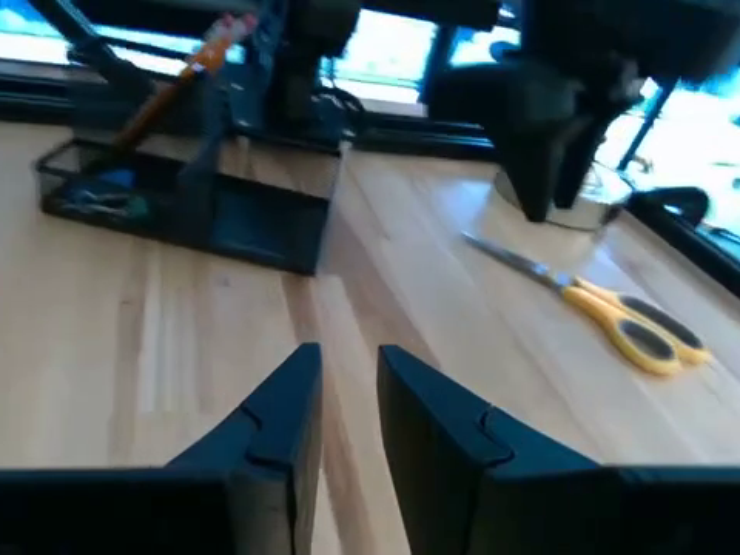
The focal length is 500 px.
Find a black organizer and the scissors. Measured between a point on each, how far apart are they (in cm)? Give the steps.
Black organizer: at (195, 193), depth ≈ 33.2 cm
Scissors: at (649, 336), depth ≈ 35.4 cm
Difference across the image ≈ 33.4 cm
Depth difference = 35.4 - 33.2 = 2.2 cm
Distance = √(difference across the image² + depth difference²) = √(33.4² + 2.2²) = 33.5 cm
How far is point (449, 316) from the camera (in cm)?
34.5
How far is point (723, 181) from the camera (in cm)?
313.8
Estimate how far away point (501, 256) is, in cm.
41.6
